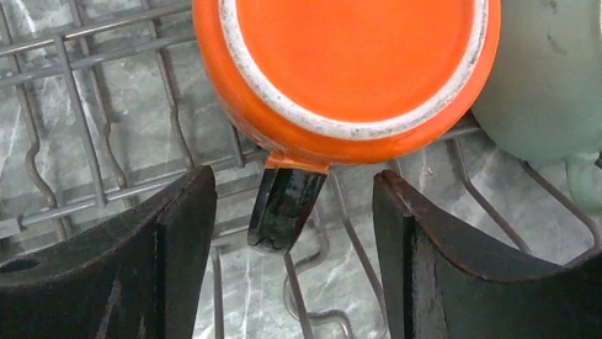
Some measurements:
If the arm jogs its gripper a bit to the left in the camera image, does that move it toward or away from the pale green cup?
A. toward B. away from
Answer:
B
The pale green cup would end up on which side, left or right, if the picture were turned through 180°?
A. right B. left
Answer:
B
